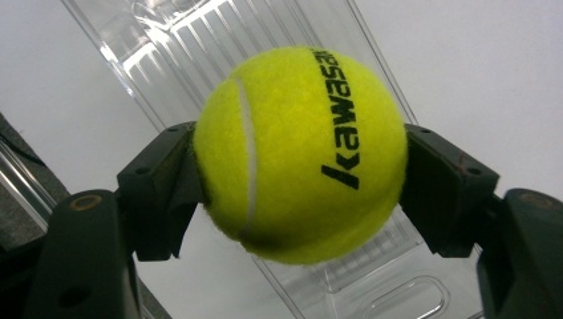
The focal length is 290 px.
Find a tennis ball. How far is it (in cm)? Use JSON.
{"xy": [299, 136], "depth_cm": 5.6}
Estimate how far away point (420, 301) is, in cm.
23.2
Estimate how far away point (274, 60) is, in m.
0.067
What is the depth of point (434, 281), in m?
0.228
